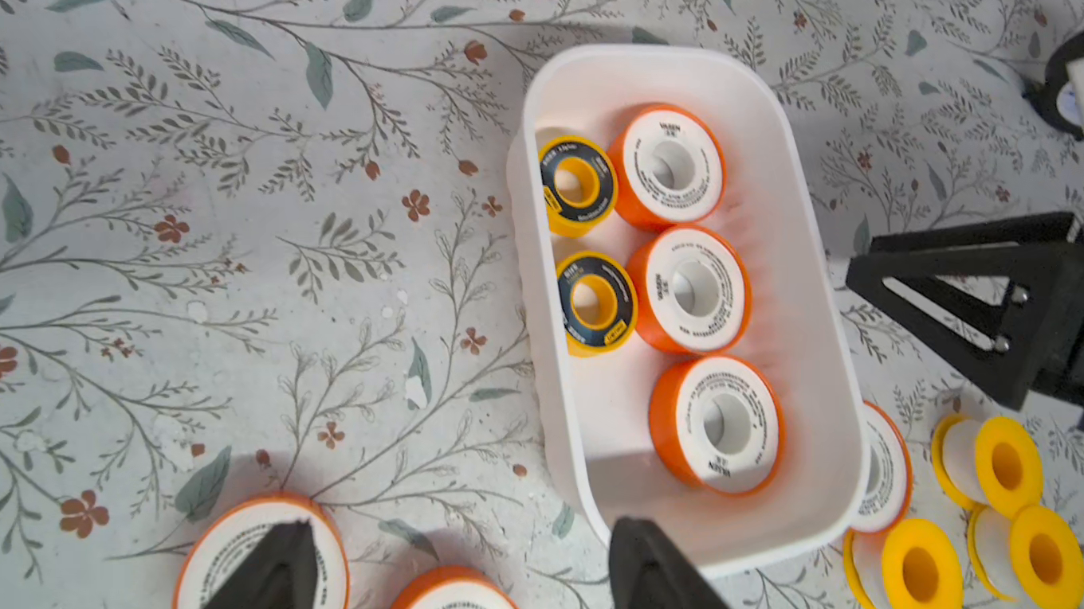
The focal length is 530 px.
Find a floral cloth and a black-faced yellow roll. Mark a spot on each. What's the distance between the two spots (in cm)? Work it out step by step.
Floral cloth: pixel (155, 30), depth ≈ 29.0 cm
Black-faced yellow roll: pixel (575, 163), depth ≈ 32.0 cm
Difference across the image ≈ 24.0 cm
Depth difference = 32.0 - 29.0 = 3.0 cm
Straight-line distance = √(difference across the image² + depth difference²) = √(24.0² + 3.0²) = 24.2 cm
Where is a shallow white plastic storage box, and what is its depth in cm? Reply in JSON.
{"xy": [596, 83], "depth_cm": 30.6}
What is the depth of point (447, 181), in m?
0.313
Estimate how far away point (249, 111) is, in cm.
29.3
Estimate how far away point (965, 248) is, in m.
0.242
